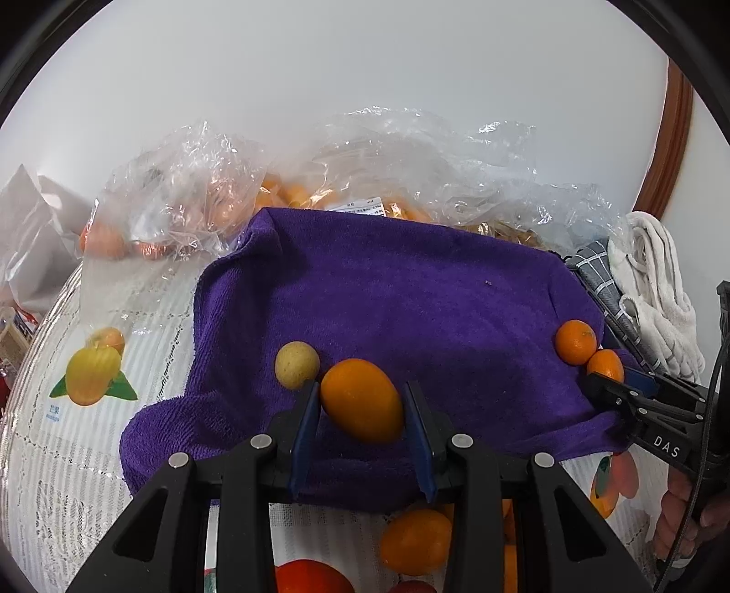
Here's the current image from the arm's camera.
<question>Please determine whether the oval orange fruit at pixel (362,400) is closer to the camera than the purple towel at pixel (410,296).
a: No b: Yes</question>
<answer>b: Yes</answer>
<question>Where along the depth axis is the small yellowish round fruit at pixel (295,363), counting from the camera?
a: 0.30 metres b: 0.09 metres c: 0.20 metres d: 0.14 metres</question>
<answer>d: 0.14 metres</answer>
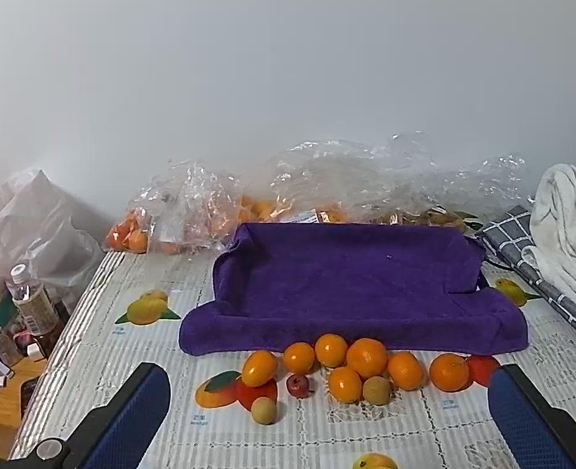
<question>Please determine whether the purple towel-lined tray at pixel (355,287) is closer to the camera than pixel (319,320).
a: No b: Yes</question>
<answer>a: No</answer>
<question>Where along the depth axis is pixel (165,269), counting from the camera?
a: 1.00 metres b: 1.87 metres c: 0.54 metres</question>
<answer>c: 0.54 metres</answer>
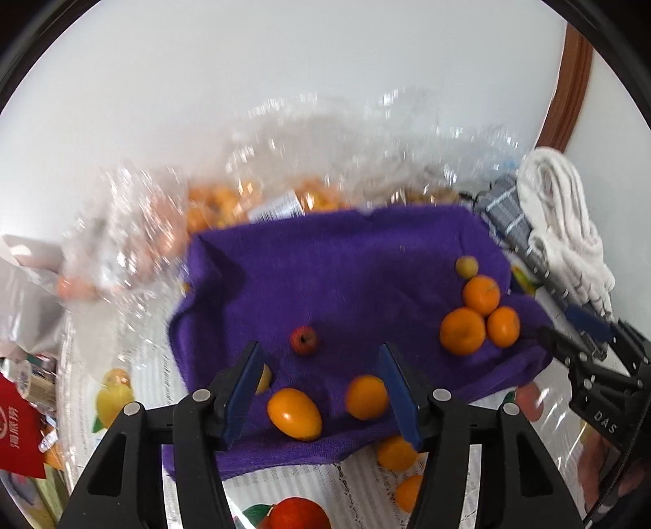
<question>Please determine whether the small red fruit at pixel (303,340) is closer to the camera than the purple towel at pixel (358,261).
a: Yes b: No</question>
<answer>a: Yes</answer>
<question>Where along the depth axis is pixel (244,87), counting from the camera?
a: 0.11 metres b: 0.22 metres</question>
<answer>b: 0.22 metres</answer>
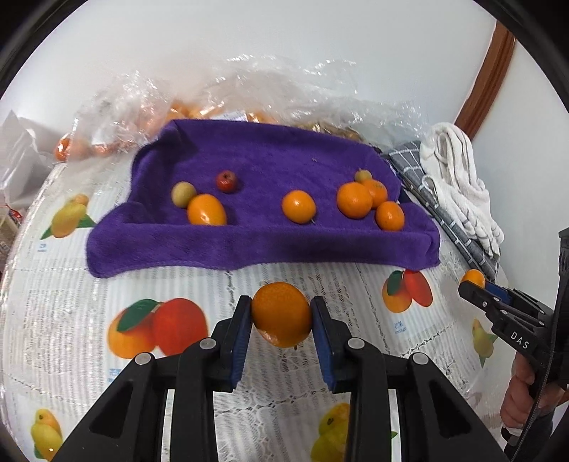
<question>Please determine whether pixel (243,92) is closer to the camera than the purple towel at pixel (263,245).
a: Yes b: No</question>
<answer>b: No</answer>
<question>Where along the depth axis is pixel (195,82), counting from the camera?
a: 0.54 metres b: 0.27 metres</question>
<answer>b: 0.27 metres</answer>
